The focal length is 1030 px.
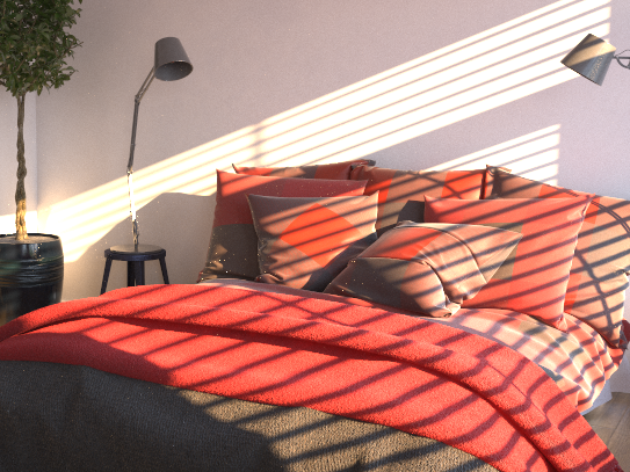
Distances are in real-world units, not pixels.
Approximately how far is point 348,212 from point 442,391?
173 centimetres

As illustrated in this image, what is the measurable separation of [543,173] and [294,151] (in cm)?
130

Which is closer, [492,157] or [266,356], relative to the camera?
[266,356]

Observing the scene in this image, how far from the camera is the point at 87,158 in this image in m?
5.96

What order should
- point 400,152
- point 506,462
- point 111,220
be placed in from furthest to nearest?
point 111,220, point 400,152, point 506,462

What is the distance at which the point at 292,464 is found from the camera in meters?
2.92

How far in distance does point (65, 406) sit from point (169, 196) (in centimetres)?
261

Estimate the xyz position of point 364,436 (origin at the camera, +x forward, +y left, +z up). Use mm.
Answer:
(2893, -139, -563)

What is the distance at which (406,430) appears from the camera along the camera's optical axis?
2.88 m

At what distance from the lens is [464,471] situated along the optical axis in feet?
9.07

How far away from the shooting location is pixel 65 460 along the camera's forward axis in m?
3.25

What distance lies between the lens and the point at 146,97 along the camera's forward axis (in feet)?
18.8

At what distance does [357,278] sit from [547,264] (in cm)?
76

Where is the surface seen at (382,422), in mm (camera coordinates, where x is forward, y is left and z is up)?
(2908, -189, -526)

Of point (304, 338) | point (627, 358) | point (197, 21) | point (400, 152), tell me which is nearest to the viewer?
point (304, 338)

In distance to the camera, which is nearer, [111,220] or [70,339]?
[70,339]

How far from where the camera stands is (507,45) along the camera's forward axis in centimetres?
486

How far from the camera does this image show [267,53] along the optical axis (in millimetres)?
5387

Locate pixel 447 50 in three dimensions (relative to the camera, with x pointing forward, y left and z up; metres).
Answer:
(4.98, -0.64, 0.90)

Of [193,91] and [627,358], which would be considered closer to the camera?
[627,358]

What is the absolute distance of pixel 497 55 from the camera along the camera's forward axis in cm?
488

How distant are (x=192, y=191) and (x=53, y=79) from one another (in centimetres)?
96

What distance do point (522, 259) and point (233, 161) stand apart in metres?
1.94
